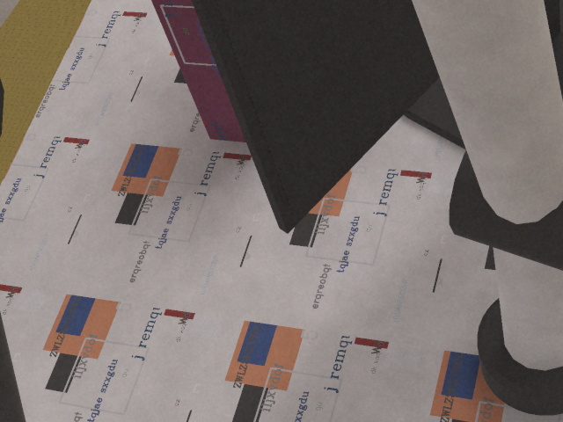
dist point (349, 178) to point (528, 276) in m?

about 0.28 m

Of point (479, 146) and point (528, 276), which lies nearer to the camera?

point (479, 146)

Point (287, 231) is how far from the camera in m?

about 0.77 m

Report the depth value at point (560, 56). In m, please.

about 0.94 m

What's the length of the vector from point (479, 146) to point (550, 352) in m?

about 0.24 m

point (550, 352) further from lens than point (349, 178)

nope

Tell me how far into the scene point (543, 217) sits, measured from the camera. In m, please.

about 0.61 m

